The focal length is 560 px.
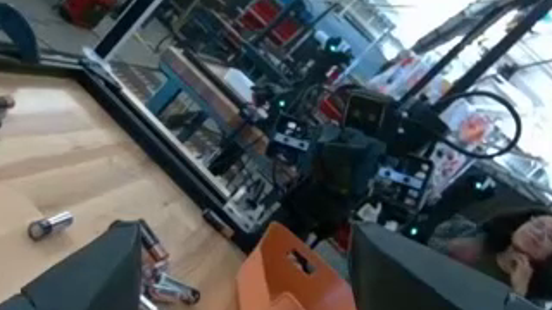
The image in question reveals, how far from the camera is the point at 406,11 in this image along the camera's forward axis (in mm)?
4641

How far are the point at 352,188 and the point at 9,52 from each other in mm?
417

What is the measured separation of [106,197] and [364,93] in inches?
12.02

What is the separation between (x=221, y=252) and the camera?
2.289ft

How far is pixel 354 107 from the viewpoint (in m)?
0.65

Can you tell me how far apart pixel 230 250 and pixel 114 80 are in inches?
13.09

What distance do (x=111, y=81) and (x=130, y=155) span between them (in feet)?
0.58

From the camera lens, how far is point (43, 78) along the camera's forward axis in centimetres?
67.8

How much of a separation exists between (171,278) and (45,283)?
0.48 m

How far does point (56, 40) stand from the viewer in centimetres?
417.1

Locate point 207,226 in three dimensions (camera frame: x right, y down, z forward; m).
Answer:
(-0.093, 0.095, 0.737)

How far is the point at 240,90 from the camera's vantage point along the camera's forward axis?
2.20m

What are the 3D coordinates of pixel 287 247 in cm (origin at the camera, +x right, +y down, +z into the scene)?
(1.1, 11.4, 70.1)

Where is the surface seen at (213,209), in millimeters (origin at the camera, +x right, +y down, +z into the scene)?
(-90, 75, 771)

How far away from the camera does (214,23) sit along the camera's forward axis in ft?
15.70

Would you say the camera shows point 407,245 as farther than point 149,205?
No

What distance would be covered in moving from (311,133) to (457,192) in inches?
52.52

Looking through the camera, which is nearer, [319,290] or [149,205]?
[149,205]

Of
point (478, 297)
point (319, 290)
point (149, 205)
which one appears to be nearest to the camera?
point (478, 297)

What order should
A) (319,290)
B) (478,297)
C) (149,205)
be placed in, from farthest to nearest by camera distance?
(319,290) → (149,205) → (478,297)

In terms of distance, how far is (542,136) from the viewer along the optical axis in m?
4.46

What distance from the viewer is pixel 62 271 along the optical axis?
7.6 cm
